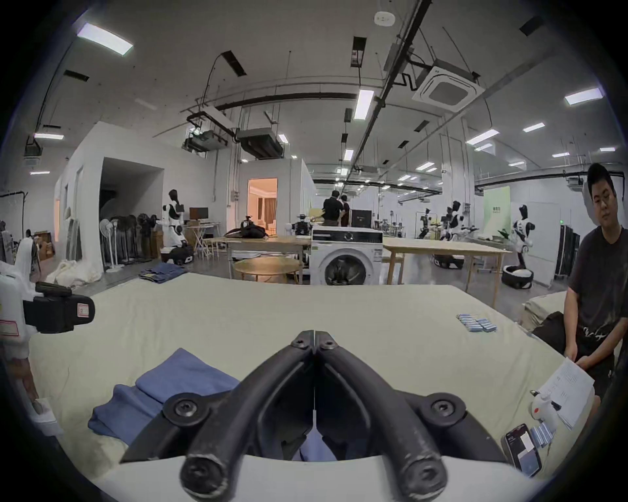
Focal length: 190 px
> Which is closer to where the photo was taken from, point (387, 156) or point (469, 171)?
Point (469, 171)
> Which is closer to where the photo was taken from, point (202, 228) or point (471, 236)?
Point (471, 236)
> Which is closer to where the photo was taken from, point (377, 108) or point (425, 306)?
Point (425, 306)
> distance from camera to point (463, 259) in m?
Approx. 3.27 metres
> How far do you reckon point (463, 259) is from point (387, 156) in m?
Approx. 6.85 metres
